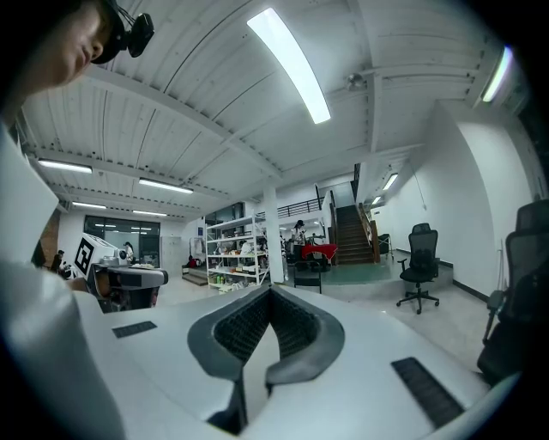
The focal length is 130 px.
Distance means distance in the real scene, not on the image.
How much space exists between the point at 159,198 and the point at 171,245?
8.517 feet

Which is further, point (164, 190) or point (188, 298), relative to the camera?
point (164, 190)

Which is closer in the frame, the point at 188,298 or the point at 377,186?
the point at 188,298

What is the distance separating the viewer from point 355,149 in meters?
2.127

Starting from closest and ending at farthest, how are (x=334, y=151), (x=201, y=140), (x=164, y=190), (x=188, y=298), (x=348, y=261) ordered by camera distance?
(x=201, y=140), (x=334, y=151), (x=188, y=298), (x=164, y=190), (x=348, y=261)

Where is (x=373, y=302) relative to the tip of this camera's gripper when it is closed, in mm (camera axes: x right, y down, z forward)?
(1783, 1303, 1554)

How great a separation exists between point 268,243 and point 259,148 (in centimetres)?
205.4

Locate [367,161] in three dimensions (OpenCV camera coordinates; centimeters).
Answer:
(216.9, -136.2, 231.9)

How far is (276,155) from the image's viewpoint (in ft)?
7.920

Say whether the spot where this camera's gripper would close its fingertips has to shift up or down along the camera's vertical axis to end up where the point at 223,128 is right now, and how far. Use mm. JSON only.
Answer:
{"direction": "up", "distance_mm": 1459}

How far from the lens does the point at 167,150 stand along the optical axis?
1.777 meters

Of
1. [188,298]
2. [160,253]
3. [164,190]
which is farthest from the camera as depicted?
[160,253]

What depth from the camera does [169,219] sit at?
17.477 ft

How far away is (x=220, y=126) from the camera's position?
1558 mm

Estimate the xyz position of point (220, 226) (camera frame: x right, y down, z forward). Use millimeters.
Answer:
(-1385, 81, 3496)

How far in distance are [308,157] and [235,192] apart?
2385mm

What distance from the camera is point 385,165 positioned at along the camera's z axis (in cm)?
263.1

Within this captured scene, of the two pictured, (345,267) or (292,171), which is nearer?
(292,171)

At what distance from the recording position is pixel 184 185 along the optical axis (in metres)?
2.927

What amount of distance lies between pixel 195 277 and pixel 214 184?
3786mm

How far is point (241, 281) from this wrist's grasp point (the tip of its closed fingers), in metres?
3.690

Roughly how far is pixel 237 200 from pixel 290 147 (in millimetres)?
2414

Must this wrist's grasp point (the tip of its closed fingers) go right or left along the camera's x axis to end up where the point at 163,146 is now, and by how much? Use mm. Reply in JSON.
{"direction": "left", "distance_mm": 1803}

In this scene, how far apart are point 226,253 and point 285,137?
9.841ft

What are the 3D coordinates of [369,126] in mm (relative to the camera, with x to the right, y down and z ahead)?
(1607, -1560, 1499)

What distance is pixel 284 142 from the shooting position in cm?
205.5

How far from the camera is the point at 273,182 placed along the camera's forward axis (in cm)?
319.9
